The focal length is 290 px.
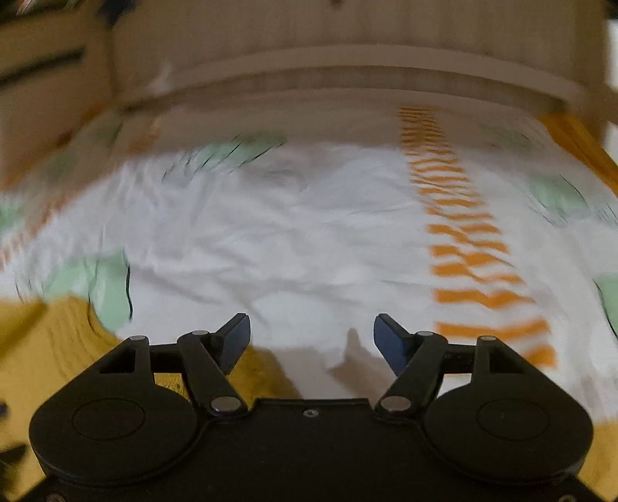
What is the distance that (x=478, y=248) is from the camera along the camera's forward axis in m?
0.24

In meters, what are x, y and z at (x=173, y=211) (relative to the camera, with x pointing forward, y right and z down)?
(0.373, -0.197, -0.061)

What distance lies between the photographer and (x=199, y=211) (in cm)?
35.3

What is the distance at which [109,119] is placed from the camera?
778mm

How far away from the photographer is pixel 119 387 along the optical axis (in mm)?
53

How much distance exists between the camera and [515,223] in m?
0.27

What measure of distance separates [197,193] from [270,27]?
66.3 centimetres

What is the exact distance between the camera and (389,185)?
346 millimetres

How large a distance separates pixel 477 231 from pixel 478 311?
0.362 ft

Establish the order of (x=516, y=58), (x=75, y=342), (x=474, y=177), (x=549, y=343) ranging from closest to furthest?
1. (x=549, y=343)
2. (x=75, y=342)
3. (x=474, y=177)
4. (x=516, y=58)

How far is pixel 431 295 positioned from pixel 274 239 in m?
0.16

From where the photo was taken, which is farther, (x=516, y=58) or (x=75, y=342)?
(x=516, y=58)

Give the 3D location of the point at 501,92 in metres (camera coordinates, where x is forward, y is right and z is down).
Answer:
(0.590, 0.542, -0.459)

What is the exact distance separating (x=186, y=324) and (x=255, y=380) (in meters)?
0.07

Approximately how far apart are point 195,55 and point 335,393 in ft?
3.53

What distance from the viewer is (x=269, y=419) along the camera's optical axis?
0.05 m

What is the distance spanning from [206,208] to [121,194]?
269 millimetres

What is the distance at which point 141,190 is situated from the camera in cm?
46.6

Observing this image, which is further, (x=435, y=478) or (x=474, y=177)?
(x=474, y=177)

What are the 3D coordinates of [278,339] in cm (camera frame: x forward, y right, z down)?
(18.6, -2.2, 5.8)

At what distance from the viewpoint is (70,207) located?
1.502ft

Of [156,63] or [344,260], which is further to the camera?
[156,63]

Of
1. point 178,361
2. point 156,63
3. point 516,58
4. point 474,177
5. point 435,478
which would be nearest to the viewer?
point 435,478
